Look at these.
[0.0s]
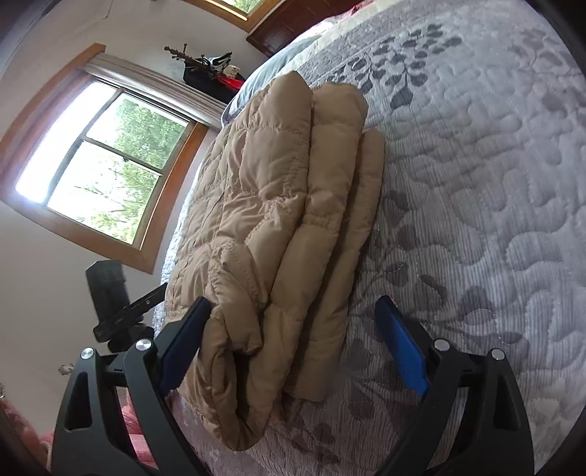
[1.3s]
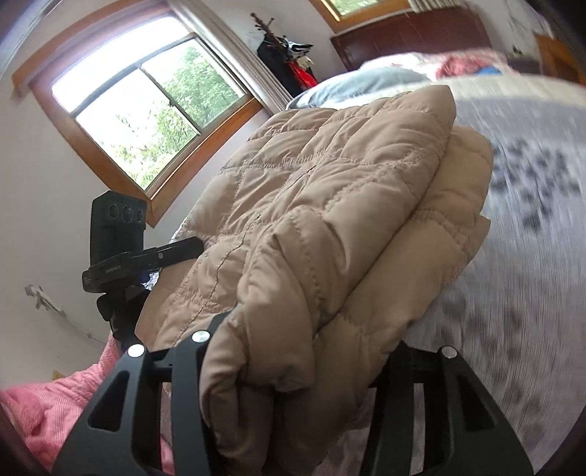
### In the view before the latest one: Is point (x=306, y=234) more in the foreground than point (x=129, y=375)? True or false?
False.

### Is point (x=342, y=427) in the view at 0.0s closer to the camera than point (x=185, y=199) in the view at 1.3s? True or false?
True.

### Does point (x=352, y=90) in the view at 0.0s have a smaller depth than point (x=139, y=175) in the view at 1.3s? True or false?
True.

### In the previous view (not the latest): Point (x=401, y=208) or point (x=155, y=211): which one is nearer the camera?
Point (x=401, y=208).

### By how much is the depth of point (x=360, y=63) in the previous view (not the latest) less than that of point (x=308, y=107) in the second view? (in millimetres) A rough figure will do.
725 millimetres.

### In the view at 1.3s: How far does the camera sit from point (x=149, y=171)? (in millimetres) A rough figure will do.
Approximately 1345 millimetres.

